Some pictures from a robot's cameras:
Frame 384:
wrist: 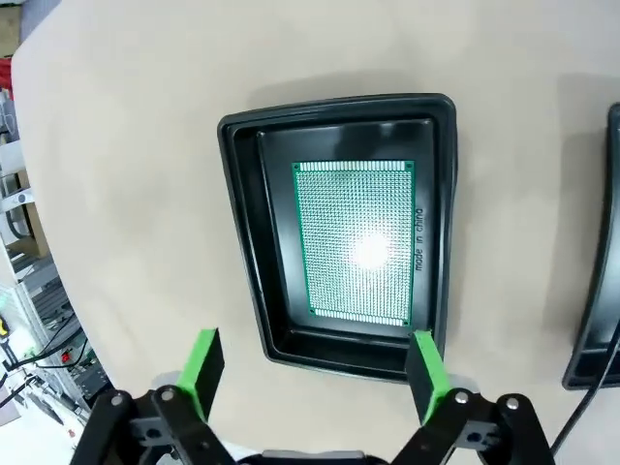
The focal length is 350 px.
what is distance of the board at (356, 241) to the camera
approximately 9.2 inches
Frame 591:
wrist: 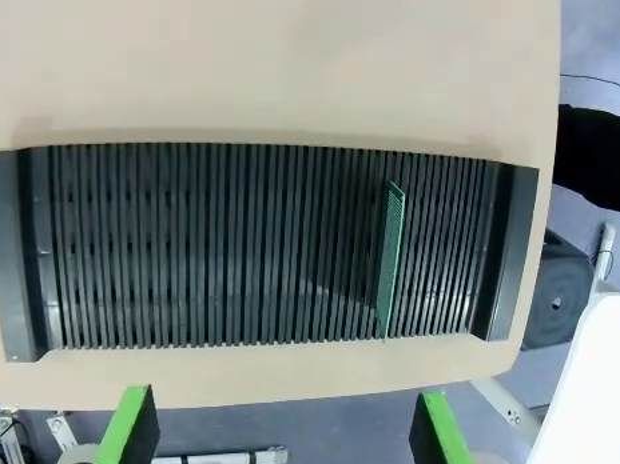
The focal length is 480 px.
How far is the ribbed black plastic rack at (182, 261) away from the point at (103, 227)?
approximately 2.8 inches
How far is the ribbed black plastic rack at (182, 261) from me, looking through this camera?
approximately 15.1 inches
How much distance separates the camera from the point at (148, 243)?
approximately 14.8 inches
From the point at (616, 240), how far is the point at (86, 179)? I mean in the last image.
approximately 79.4 inches
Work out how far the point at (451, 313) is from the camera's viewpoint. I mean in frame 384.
approximately 9.0 inches
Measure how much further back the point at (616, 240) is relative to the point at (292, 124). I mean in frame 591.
approximately 52.2 inches
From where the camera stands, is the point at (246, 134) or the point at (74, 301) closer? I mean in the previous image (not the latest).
the point at (246, 134)
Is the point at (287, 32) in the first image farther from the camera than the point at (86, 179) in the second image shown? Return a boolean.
false
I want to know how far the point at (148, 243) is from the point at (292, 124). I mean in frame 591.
approximately 6.2 inches
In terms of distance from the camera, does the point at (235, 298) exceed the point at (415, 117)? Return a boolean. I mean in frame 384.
true
